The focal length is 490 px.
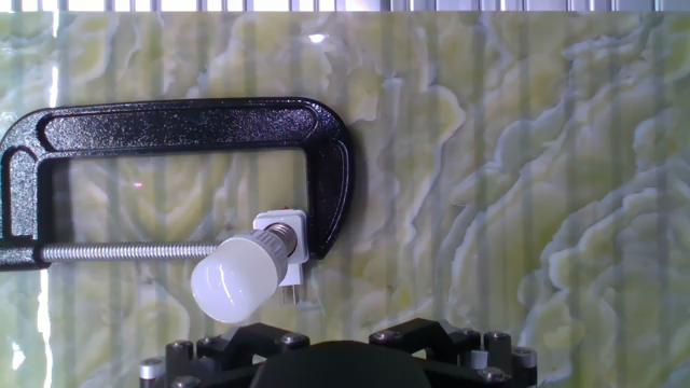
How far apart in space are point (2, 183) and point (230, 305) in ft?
0.796

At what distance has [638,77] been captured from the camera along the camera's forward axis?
42.9 centimetres

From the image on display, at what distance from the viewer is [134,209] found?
420mm

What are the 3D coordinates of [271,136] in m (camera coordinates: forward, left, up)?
(0.410, 0.065, 0.045)

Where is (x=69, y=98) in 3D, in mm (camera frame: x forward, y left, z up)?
(419, 239, 78)

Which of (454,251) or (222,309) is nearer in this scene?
(222,309)

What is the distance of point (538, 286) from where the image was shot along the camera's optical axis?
427 millimetres

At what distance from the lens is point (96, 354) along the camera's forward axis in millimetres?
419

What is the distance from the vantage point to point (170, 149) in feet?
1.343

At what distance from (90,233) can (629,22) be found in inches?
19.80

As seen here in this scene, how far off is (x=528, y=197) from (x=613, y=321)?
13.1 centimetres

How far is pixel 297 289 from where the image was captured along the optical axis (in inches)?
16.61

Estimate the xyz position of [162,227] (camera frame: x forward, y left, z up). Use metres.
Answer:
(0.420, 0.160, -0.033)

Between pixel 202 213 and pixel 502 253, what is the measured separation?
0.264 metres

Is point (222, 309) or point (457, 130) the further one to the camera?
point (457, 130)

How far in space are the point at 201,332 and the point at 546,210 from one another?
0.317 m

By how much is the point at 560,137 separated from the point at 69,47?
1.414 feet

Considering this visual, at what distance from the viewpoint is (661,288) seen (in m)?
0.429

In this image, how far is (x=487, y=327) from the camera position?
0.426 metres

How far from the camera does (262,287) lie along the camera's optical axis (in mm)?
316
